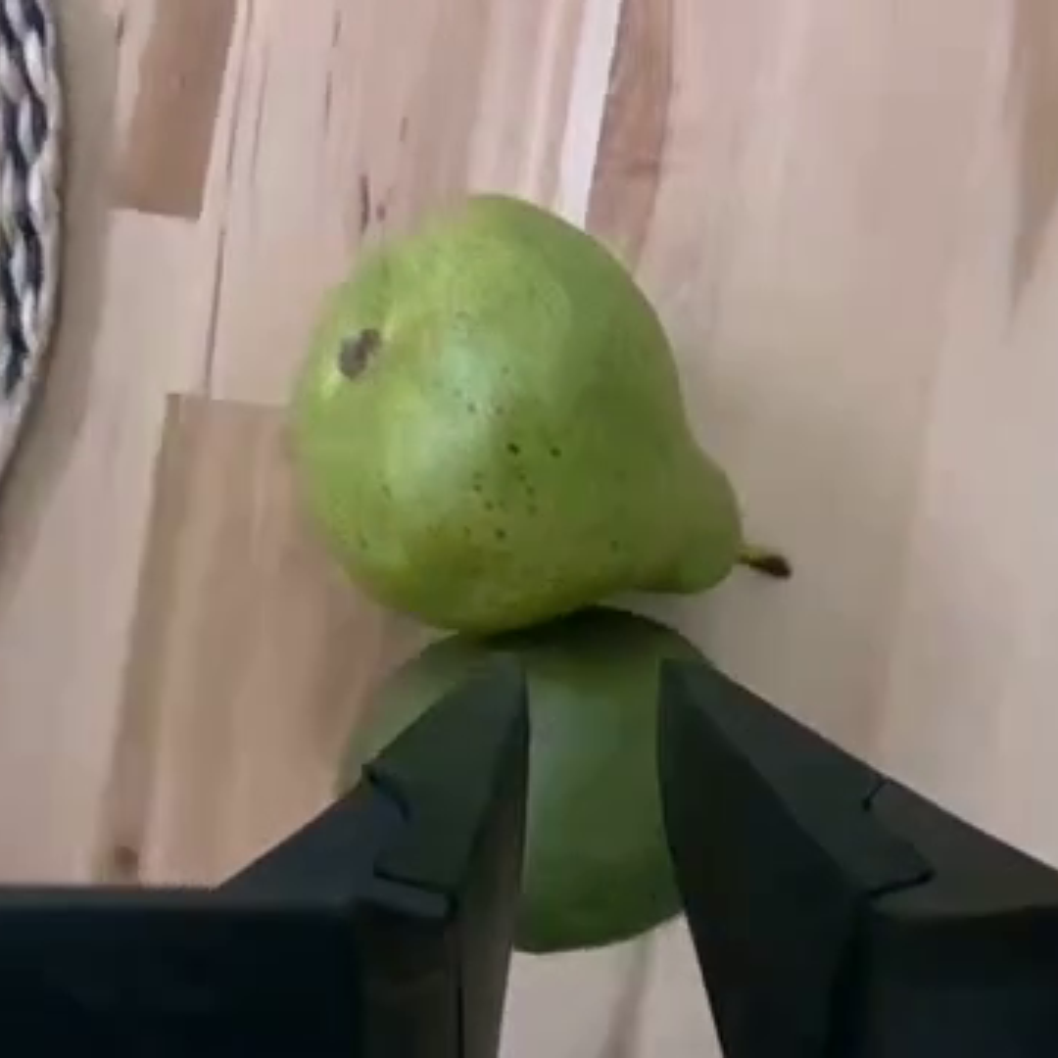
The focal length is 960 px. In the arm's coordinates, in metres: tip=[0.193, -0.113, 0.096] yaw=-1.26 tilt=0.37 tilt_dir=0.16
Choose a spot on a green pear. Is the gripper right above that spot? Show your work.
Green pear: at (518, 489)
Spot straight below the gripper: (555, 647)
Offset right in the picture ≈ -0.008 m
Offset up in the picture ≈ 0.029 m
Picture right, in the arm's axes = (cos(yaw), sin(yaw)) = (cos(-1.26), sin(-1.26)) = (0.306, -0.952)
Picture up, in the arm's axes = (-sin(yaw), cos(yaw)) = (0.952, 0.306)
Move = offset right × picture right + offset up × picture up = -0.008 × (0.306, -0.952) + 0.029 × (0.952, 0.306) = (0.025, 0.016) m
Goal = tip + move = (0.193, -0.113) + (0.025, 0.016) = (0.218, -0.097) m
Length of the move = √(0.025² + 0.016²) = 0.030 m
Lined up (within 0.02 m)? 0.030 ≥ 0.02, so no
